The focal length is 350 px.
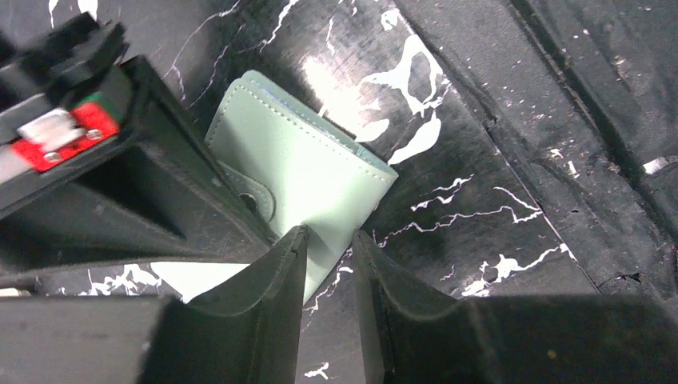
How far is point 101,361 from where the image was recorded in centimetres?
3.0

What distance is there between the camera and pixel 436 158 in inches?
5.47

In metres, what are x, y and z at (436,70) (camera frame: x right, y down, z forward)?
(0.040, -0.048, 0.131)

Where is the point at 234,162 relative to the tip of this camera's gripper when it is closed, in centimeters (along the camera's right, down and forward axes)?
(-4.1, -3.2, 0.2)

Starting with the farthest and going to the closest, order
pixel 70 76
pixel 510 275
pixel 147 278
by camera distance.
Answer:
pixel 147 278 → pixel 510 275 → pixel 70 76

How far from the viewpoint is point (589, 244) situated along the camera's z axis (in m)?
0.145

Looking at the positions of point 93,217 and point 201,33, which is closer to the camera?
point 93,217

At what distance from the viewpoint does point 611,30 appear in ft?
0.383

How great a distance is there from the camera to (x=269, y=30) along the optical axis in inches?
5.66

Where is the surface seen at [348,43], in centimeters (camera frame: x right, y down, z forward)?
(0.6, -6.0, 13.7)

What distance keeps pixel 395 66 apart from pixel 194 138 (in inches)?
3.16

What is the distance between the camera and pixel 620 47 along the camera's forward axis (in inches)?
4.64

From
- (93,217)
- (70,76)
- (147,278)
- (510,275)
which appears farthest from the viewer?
(147,278)

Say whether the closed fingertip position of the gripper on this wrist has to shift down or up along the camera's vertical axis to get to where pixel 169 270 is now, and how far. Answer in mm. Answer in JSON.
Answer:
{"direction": "down", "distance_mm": 21}

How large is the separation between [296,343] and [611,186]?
13.7cm

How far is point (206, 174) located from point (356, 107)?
0.215ft

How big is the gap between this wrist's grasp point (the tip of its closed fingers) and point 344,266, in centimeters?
2.2

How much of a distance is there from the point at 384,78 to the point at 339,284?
95 millimetres

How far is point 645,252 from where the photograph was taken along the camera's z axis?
0.446 ft

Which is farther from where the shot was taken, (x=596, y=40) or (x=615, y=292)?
(x=615, y=292)

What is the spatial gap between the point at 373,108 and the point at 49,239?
12.1 cm

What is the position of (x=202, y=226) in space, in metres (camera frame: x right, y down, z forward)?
(-0.047, 0.011, 0.126)

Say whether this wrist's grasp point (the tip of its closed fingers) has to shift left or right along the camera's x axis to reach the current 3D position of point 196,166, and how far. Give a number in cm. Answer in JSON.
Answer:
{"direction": "left", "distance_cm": 4.1}

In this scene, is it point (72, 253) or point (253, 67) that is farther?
point (253, 67)

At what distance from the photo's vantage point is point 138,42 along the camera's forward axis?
0.161 meters

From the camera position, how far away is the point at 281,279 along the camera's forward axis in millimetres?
89

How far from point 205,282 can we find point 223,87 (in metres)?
0.095
